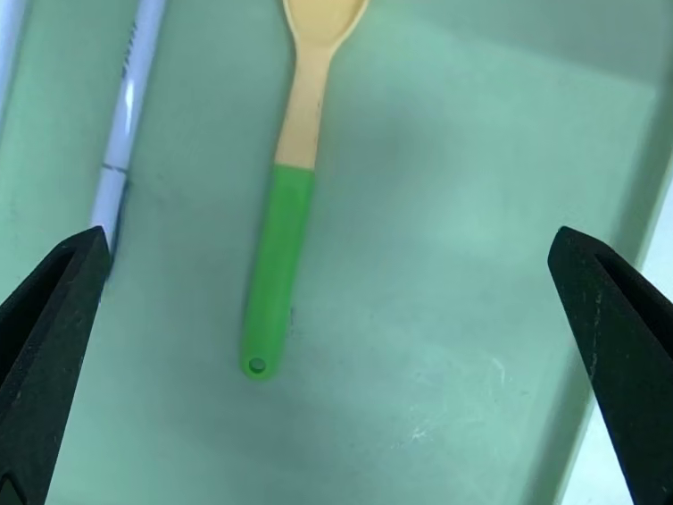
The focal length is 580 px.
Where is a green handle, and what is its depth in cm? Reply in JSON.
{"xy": [290, 195], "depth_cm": 20.5}
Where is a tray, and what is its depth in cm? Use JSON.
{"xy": [369, 467], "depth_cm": 21.6}
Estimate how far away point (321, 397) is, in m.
0.22
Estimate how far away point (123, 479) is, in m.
0.22
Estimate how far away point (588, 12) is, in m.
0.20
